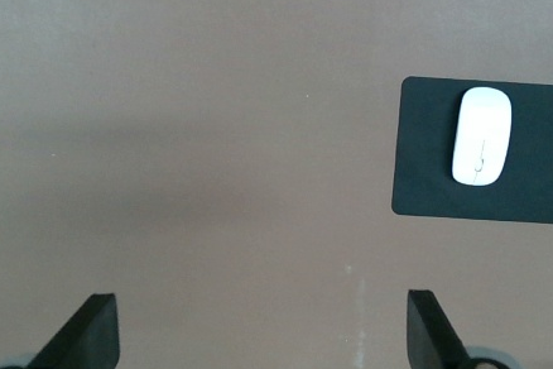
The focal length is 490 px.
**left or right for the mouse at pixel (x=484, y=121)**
It's right for the mouse at pixel (x=484, y=121).

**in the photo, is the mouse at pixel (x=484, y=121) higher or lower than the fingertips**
The mouse at pixel (x=484, y=121) is higher in the photo.

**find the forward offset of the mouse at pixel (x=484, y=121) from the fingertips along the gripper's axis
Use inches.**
15.1 in ahead.

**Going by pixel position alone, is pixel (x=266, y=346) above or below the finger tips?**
Pixel (x=266, y=346) appears below the finger tips in the image.

